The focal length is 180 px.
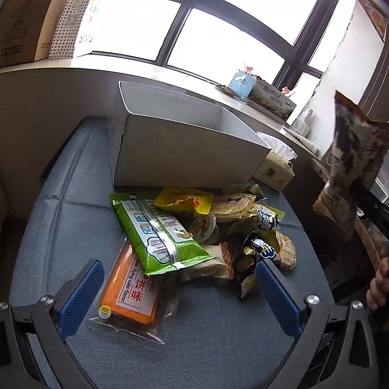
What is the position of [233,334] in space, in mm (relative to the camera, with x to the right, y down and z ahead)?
(52, 172, 176)

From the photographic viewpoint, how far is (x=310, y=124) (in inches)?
30.73

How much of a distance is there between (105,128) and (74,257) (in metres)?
0.322

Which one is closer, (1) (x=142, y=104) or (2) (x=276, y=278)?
(2) (x=276, y=278)

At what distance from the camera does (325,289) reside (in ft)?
1.003

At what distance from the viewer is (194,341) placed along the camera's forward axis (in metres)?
0.156

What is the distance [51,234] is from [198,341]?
0.215 meters

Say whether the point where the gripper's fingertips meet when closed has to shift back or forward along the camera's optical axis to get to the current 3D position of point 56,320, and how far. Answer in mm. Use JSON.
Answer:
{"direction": "back", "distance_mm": 80}

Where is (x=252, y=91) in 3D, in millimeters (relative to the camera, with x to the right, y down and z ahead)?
(283, -491, 746)

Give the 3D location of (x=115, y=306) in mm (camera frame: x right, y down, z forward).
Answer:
(-75, 107, 141)

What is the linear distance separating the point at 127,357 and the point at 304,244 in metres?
0.435

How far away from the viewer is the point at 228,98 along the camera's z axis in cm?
65.3

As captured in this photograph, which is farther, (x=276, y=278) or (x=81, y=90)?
(x=81, y=90)

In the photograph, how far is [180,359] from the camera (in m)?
0.134

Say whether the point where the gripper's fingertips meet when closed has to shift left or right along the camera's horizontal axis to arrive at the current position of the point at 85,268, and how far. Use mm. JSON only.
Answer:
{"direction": "left", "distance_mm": 53}

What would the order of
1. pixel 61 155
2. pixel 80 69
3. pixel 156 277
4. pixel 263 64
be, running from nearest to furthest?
pixel 156 277
pixel 61 155
pixel 80 69
pixel 263 64

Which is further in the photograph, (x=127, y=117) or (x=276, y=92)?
(x=276, y=92)

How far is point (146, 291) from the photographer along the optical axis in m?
0.163

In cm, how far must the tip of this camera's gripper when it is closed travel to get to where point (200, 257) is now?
7.5

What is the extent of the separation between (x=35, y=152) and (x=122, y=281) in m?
0.539

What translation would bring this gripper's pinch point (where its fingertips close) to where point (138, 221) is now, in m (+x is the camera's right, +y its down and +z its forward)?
(-0.056, -0.012, 0.081)

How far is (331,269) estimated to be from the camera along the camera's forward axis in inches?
39.45

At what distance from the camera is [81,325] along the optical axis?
11.9 cm

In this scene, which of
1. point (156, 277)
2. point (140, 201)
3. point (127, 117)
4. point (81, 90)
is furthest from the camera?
point (81, 90)

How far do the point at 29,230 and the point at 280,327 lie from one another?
0.379 m

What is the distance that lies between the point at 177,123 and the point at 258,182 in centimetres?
33.6

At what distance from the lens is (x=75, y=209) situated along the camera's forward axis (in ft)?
0.689
